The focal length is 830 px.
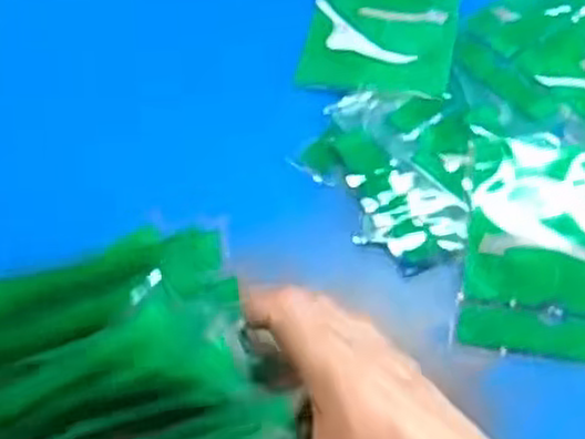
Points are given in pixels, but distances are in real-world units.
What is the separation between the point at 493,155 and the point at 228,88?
17.9 cm

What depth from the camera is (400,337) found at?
45.0 centimetres

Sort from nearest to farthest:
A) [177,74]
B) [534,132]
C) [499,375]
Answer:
[499,375]
[534,132]
[177,74]

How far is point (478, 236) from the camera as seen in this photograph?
464mm

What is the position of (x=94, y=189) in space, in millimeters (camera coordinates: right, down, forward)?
(-121, -19, 511)

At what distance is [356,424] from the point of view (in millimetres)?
344

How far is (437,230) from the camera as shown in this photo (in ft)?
1.539

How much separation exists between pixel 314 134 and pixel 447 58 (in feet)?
0.339

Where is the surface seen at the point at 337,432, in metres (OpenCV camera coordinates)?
(0.019, 0.089, 0.347)

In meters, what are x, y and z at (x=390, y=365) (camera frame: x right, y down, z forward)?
(0.043, 0.064, 0.363)

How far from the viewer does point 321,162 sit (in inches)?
19.99

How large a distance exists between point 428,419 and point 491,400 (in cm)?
10.0

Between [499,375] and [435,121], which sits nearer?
[499,375]

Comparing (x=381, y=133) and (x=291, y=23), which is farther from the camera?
(x=291, y=23)

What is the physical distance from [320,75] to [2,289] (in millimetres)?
287

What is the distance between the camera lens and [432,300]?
456 millimetres

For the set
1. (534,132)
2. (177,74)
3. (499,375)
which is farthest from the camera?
(177,74)

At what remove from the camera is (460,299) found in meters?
0.453

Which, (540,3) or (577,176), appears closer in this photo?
(577,176)

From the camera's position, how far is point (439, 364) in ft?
1.453

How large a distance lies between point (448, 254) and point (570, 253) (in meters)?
0.067

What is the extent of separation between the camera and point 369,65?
1.775ft

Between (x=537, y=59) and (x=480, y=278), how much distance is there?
0.167 metres
